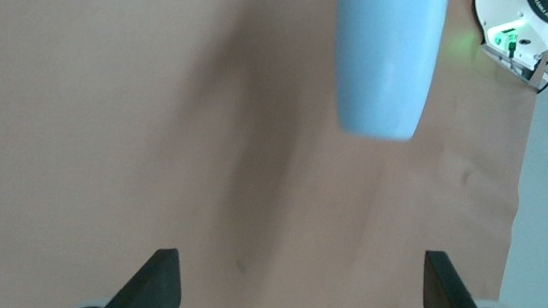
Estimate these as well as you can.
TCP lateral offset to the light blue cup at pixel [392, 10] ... 5.6 cm right
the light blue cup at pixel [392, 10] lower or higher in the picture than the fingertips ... higher
